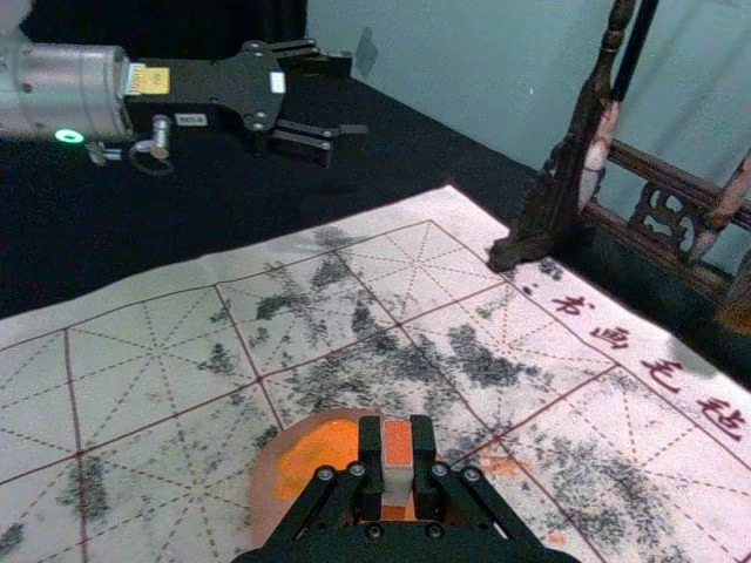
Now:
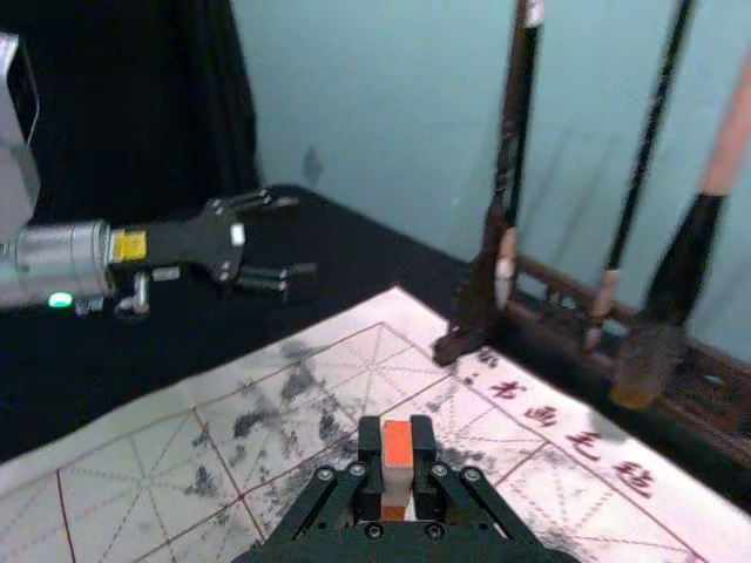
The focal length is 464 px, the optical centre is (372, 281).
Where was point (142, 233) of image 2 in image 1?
[166, 68]
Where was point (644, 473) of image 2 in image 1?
[735, 413]
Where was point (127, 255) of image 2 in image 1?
[147, 89]
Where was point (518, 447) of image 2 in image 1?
[581, 366]
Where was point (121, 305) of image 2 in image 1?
[137, 147]
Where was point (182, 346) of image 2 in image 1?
[208, 221]
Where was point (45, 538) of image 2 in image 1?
[47, 393]
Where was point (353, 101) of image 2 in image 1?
out of view
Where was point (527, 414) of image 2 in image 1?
[594, 333]
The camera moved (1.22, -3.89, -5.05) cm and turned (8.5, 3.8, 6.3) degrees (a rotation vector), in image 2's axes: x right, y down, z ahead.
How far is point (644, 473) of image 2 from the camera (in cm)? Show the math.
Same point in image 1: (735, 413)
Lens distortion: small
Without the rotation = (735, 413) rotated by (-8.5, -3.8, -6.3) degrees = (719, 442)
Shift in x = 719 - 644 = 75 px
Pixels from centre = 719 - 372 = 347 px
Depth = (focal length * move right - pixels from centre * move ahead) / shift = (464 * 1.22 - 347 * (-5.05)) / 75 = (566.08 - (-1752.35)) / 75 = 2318.43 / 75 = 30.9 cm
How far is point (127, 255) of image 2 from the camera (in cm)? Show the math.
Same point in image 1: (147, 89)
Lens distortion: small
Without the rotation = (147, 89) rotated by (-8.5, -3.8, -6.3) degrees = (103, 187)
Shift in y = 187 - 255 = -68 px
Pixels from centre = 187 - 281 = -94 px
Depth = (focal length * move down - pixels from centre * move ahead) / shift = (464 * (-3.89) - (-94) * (-5.05)) / (-68) = (-1804.96 - 474.7) / (-68) = -2279.66 / (-68) = 33.5 cm
